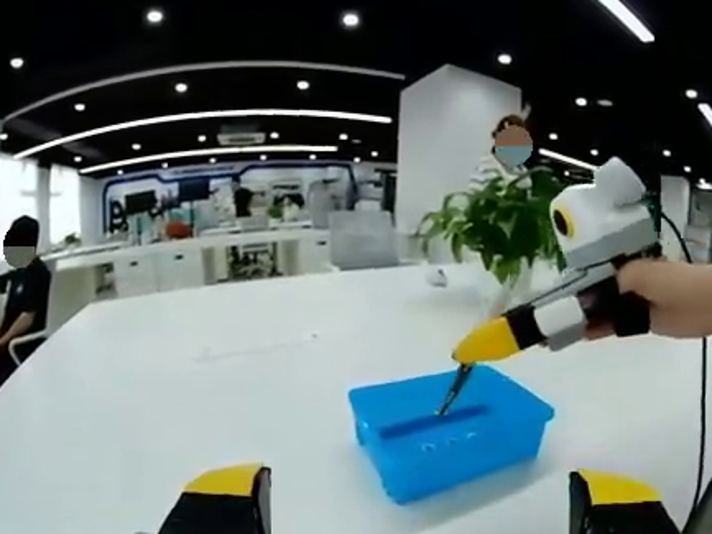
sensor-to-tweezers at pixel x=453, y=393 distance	248 millimeters
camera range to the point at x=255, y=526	68 millimeters
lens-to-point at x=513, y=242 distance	667 millimeters
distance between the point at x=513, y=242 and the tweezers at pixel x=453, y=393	512 millimeters
